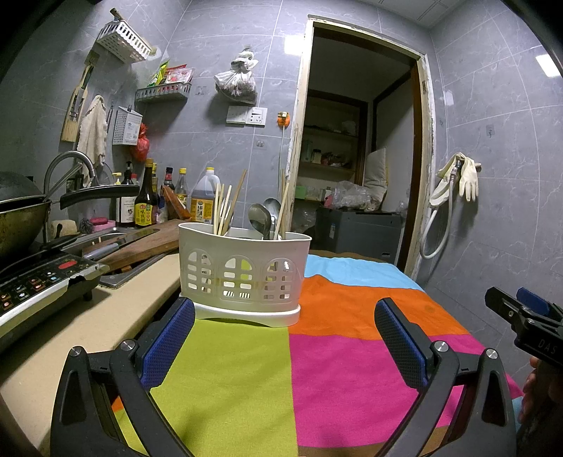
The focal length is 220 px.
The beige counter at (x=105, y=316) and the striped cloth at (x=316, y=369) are 28.3 centimeters apart.
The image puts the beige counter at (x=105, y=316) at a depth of 20.6 centimeters.
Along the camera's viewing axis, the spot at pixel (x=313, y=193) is 215.7 centimeters out.
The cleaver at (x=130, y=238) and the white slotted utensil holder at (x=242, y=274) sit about 45.2 centimeters from each other.
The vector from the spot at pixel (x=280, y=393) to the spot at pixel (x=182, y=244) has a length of 22.1 centimeters.
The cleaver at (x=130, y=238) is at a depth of 50.6 centimeters.
